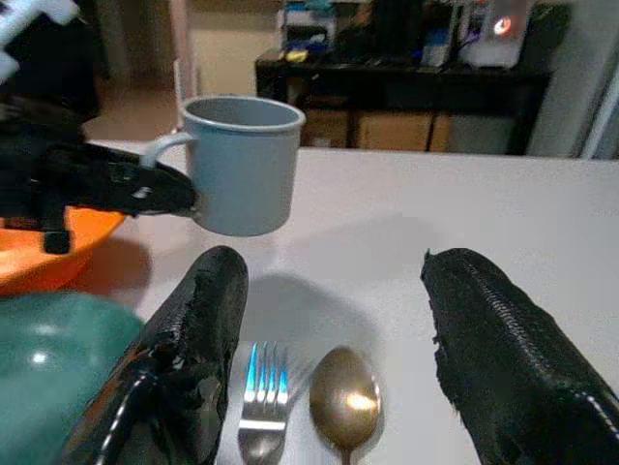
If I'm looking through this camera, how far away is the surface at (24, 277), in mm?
262 millimetres
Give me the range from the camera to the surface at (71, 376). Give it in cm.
22.8 centimetres
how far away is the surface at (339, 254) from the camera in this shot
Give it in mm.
353 millimetres
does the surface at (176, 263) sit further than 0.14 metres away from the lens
yes
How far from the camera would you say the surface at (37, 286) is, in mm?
270 millimetres
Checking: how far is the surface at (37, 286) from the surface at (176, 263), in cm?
10.0 centimetres
